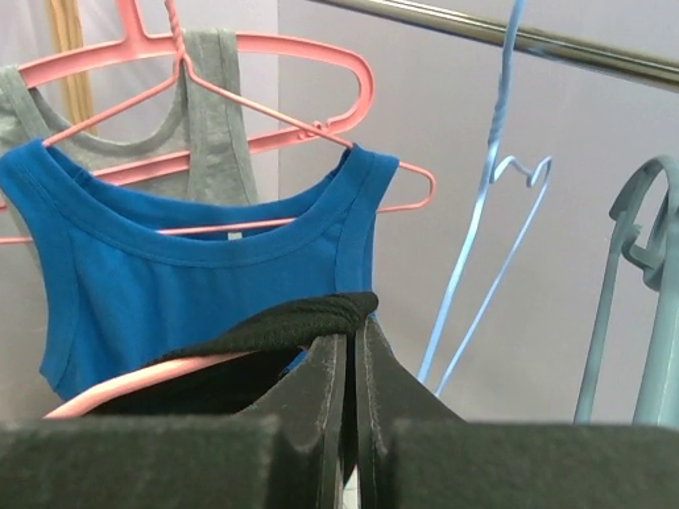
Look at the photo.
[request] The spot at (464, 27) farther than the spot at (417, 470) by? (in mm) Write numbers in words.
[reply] One hundred ninety millimetres
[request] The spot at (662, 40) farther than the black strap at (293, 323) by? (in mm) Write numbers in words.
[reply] Two hundred sixty-seven millimetres
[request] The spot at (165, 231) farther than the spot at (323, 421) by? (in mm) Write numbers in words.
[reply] Three hundred twenty-six millimetres
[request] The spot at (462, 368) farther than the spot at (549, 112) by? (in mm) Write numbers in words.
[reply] Two hundred six millimetres
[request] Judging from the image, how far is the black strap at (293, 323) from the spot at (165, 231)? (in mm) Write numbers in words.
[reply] Three hundred one millimetres
